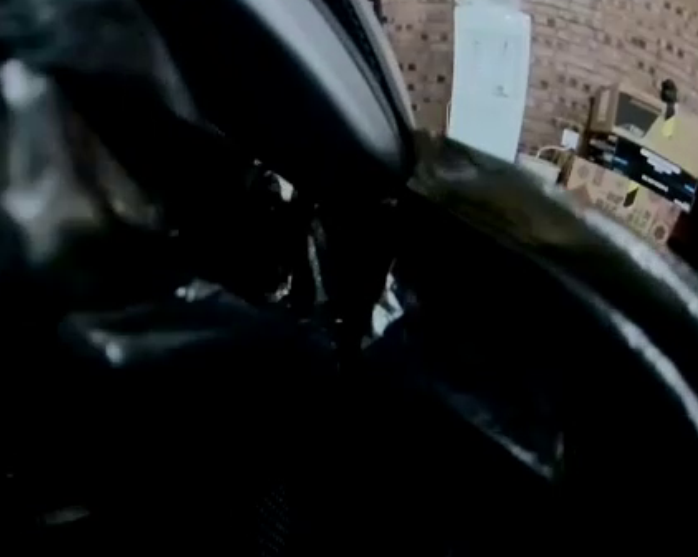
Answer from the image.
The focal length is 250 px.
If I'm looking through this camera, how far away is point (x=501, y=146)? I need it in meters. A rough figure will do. 1.00m.
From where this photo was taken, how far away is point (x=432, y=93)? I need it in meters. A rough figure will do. 1.34m.
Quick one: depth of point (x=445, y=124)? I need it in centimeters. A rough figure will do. 142cm.
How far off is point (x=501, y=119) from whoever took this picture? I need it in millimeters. 944mm.
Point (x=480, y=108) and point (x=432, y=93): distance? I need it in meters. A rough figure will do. 0.53m.
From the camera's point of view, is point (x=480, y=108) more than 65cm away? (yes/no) Yes.
